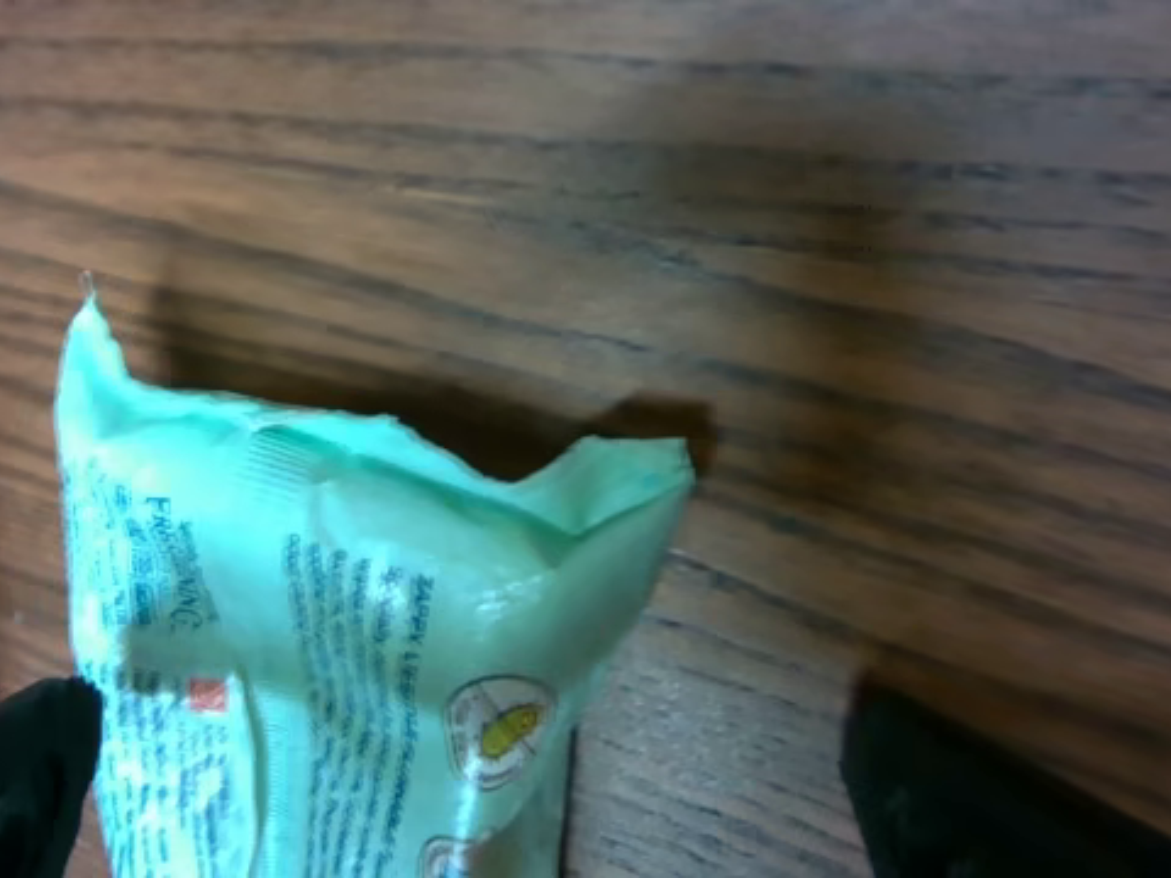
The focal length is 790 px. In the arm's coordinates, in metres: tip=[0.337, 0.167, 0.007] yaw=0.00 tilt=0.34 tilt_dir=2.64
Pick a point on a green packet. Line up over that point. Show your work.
Green packet: pixel (354, 608)
Where the gripper would land: (474, 726)
Gap right in the picture: about -0.010 m
Gap up in the picture: about 0.019 m
Picture right, in the arm's axes = (cos(yaw), sin(yaw)) = (cos(0.00), sin(0.00)) = (1.000, 0.000)
Picture up, in the arm's axes = (-sin(yaw), cos(yaw)) = (0.000, 1.000)
Move = gap right * picture right + gap up * picture up = -0.010 * (1.000, 0.000) + 0.019 * (0.000, 1.000) = (-0.010, 0.019) m
Target = tip + move = (0.337, 0.167) + (-0.010, 0.019) = (0.327, 0.186) m
Length of the move = sqrt((-0.010)^2 + 0.019^2) = 0.021 m
Already lined up (within 0.02 m)? 0.021 >= 0.02, so no
